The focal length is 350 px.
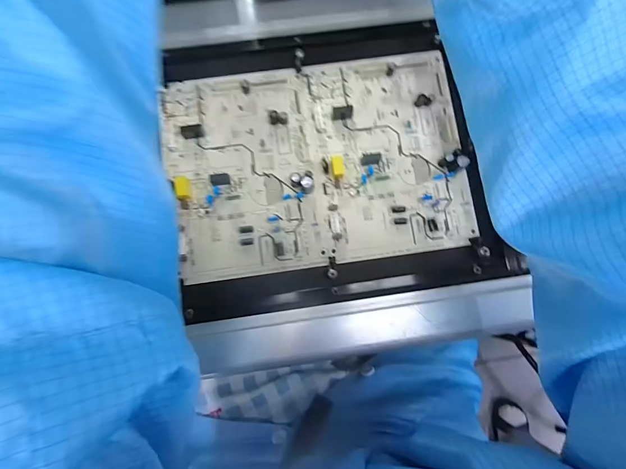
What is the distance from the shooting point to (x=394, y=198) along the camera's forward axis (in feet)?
1.101

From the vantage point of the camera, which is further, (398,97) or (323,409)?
(323,409)

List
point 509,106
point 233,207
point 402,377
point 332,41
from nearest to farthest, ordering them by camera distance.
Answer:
1. point 509,106
2. point 233,207
3. point 332,41
4. point 402,377

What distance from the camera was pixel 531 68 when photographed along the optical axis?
7.25 inches

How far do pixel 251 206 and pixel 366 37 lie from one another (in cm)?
22.1

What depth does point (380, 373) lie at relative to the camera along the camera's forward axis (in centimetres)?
48.5

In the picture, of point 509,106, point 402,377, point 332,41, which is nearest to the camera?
point 509,106

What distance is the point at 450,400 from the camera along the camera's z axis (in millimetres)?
478

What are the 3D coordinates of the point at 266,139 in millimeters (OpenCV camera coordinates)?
(-46, -94, 341)

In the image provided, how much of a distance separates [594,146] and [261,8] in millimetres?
321

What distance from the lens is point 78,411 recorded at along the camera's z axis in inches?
4.73

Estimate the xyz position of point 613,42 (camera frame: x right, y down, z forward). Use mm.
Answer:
(147, -94, 168)

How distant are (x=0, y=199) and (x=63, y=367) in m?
0.069

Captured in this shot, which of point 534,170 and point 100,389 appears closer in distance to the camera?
point 100,389

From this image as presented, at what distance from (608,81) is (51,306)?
10.70 inches

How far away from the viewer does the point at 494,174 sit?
225 mm

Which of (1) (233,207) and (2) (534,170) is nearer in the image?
(2) (534,170)

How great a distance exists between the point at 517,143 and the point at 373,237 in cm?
15.3

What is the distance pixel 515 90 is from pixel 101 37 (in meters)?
0.219

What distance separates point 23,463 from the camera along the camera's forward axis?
109mm

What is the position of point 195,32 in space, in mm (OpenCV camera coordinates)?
(-116, -200, 342)

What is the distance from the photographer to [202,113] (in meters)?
0.345

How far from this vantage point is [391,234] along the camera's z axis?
330 millimetres
